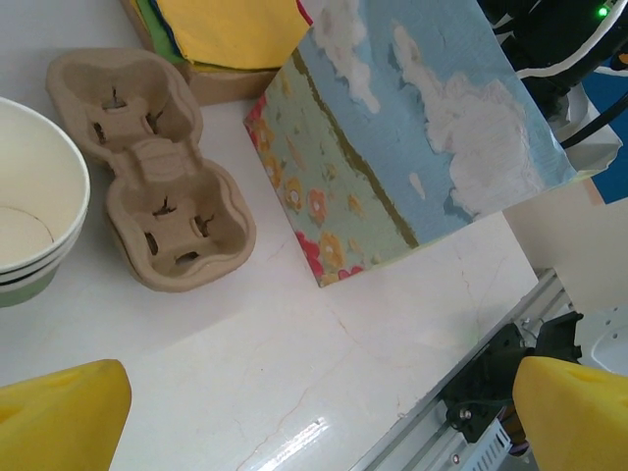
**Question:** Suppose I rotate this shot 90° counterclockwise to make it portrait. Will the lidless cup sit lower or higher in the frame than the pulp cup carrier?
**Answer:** Lower

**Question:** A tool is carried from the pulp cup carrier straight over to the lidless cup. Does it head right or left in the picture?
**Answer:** Left

